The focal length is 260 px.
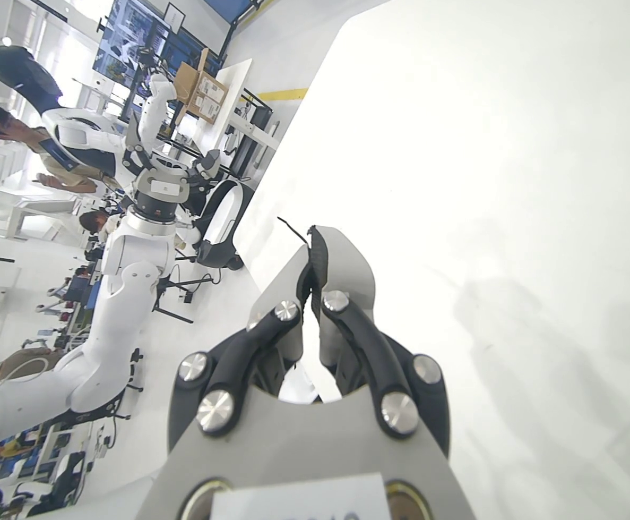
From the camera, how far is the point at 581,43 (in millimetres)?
196

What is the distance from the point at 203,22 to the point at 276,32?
2155mm

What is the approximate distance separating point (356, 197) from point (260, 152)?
223.9 cm

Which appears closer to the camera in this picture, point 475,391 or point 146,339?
point 475,391

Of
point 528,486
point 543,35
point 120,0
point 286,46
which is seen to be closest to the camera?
point 528,486

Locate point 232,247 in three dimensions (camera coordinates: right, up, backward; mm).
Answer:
(-636, 106, -1885)

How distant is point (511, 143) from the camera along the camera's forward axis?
0.725ft

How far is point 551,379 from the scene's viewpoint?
0.573 feet

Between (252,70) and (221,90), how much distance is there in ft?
7.08

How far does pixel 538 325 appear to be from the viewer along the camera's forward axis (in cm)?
18.5

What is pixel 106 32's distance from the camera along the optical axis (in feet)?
10.53

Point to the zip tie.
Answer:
[292,228]

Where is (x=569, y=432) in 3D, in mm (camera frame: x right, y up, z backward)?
(171, -115, -164)

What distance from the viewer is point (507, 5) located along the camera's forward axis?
24.8cm

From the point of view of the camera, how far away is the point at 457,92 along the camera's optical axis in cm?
27.1

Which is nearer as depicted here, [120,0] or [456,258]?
[456,258]

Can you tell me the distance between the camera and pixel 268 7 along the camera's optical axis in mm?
2923

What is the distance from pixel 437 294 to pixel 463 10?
0.36 m
